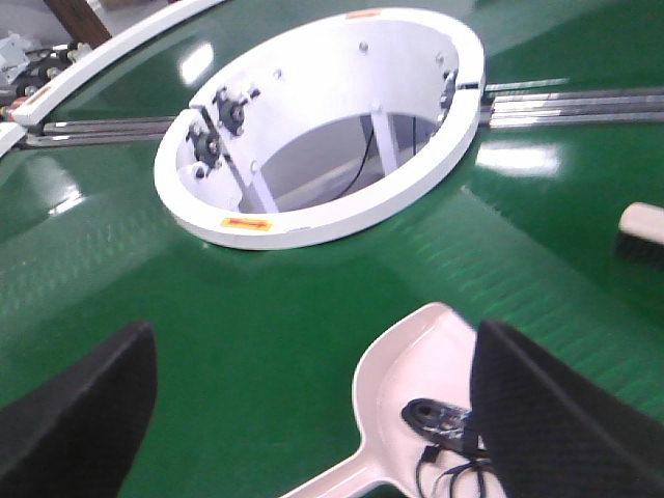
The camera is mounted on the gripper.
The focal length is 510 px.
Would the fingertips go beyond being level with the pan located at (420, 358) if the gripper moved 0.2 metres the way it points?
No
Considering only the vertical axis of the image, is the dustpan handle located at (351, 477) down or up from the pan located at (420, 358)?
Down
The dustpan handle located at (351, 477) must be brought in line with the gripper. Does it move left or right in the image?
Left
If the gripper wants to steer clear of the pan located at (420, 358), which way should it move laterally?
Left
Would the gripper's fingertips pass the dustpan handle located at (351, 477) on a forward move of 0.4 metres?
Yes
